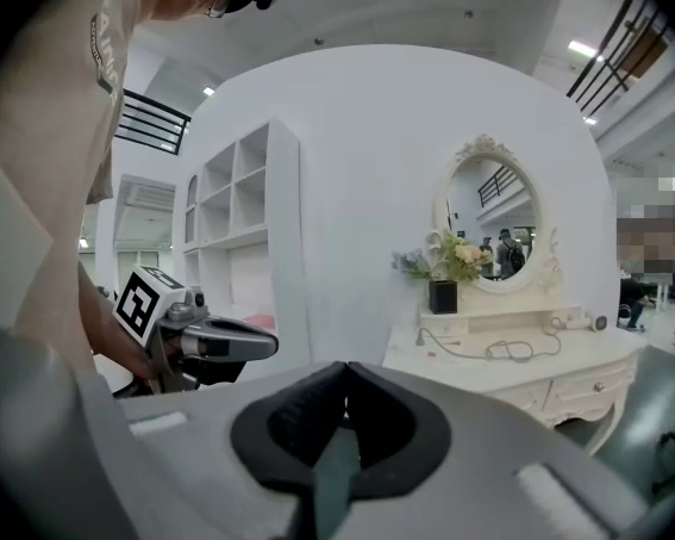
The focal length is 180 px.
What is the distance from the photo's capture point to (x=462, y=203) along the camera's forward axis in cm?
70.5

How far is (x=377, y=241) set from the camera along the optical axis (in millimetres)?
876

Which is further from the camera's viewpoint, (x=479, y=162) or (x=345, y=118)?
(x=345, y=118)

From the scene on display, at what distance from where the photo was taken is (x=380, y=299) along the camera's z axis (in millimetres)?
878

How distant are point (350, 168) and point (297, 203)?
36.7cm

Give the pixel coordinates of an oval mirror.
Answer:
[494, 227]

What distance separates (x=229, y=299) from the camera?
4.319 feet

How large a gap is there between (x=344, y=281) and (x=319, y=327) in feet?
1.02

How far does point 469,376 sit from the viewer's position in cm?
35.6

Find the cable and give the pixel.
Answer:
(494, 352)

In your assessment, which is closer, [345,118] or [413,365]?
[413,365]

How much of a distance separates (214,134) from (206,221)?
3.501 ft

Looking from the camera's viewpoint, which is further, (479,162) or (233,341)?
(479,162)

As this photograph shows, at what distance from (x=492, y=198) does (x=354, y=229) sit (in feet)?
2.32

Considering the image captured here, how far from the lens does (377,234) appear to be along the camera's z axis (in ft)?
2.87

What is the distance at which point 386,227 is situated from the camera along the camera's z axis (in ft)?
2.81

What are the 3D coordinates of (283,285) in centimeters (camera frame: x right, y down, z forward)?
(-27.2, 7.8, 89.4)

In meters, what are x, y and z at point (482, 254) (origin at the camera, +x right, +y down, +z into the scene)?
(0.530, -0.059, 0.545)

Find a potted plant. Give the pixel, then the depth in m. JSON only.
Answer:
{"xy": [444, 267], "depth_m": 0.702}

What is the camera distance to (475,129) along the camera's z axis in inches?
25.05
